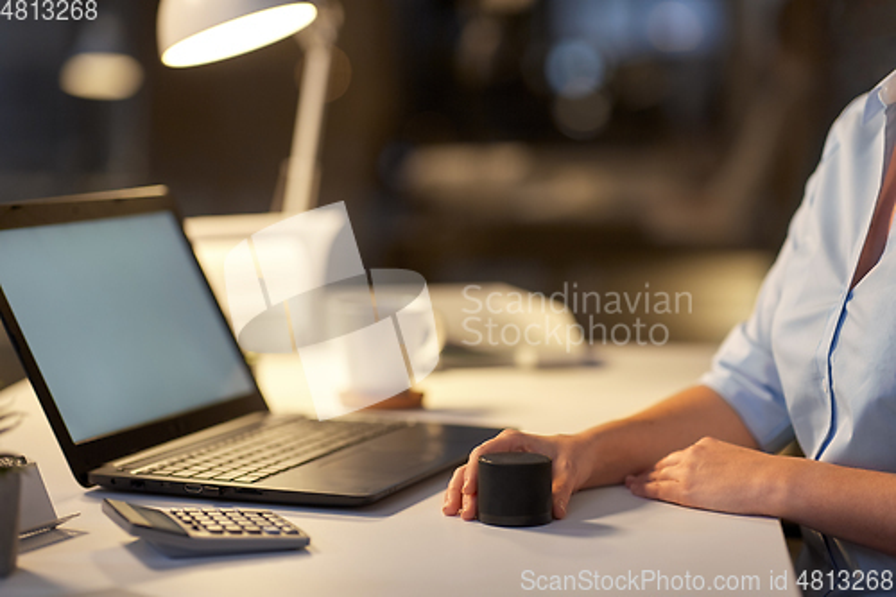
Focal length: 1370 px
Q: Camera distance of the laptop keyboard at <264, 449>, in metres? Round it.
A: 1.29 metres or so.
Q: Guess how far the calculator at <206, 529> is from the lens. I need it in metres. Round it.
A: Its depth is about 1.05 metres.
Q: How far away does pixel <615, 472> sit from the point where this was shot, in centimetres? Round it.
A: I'd say 125 centimetres.
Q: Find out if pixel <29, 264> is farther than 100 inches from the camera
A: Nope.
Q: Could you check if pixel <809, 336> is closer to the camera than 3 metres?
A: Yep.
